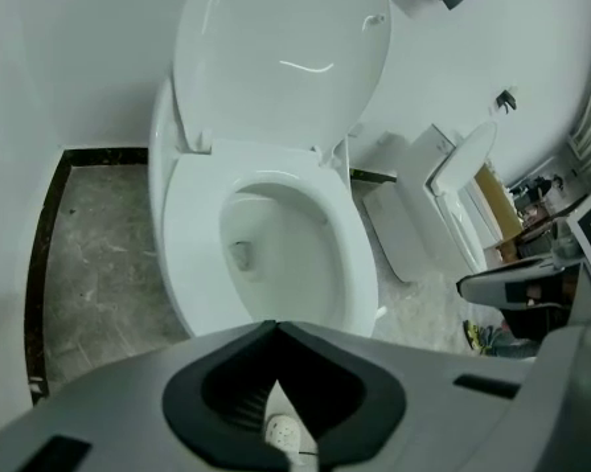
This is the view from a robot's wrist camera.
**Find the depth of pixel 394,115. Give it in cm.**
About 87.0 cm.

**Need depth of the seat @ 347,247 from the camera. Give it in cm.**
About 37.7 cm.

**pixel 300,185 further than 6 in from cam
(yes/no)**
Yes.

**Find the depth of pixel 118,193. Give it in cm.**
About 56.4 cm.

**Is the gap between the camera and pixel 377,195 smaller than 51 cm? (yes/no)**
No.

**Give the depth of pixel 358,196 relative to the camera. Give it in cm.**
About 126.4 cm.

